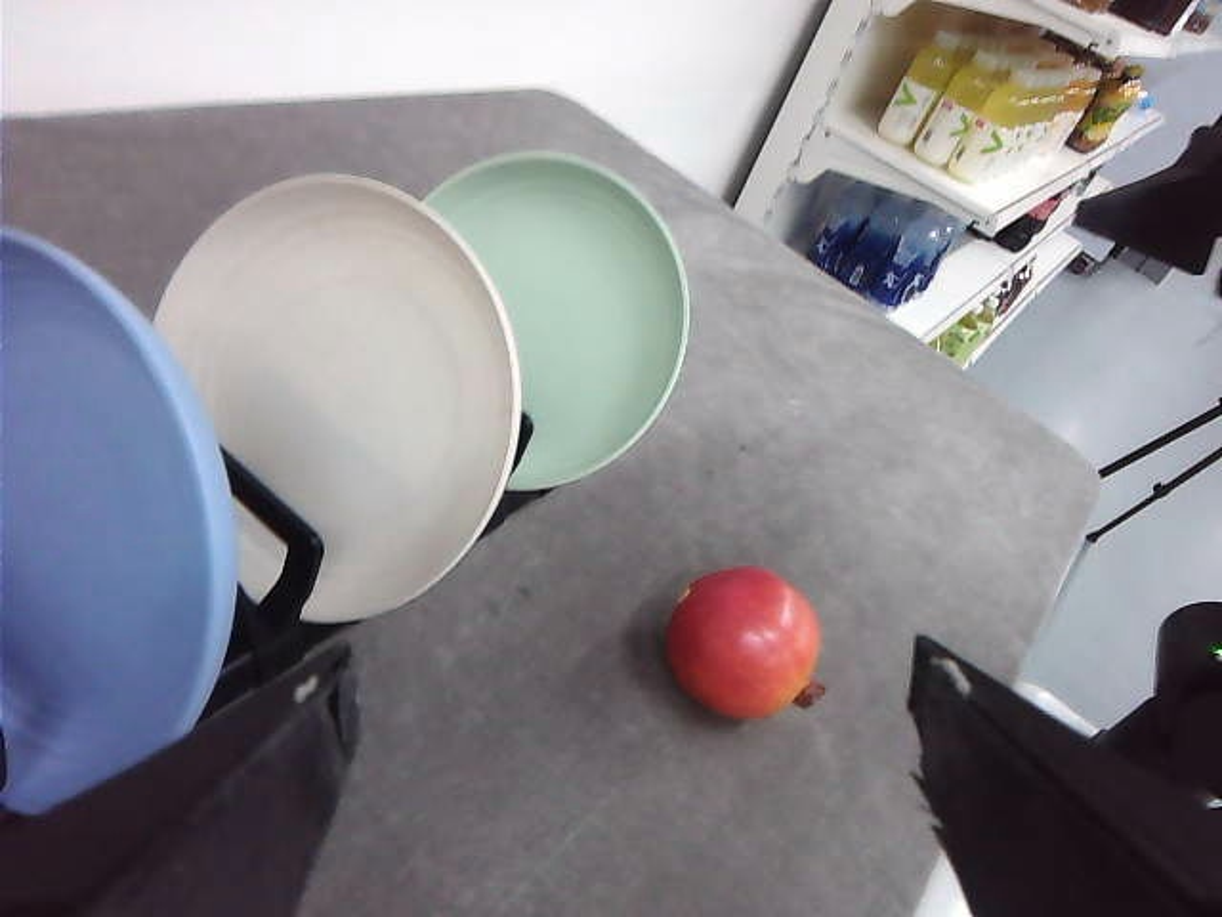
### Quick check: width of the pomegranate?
About 82 mm.

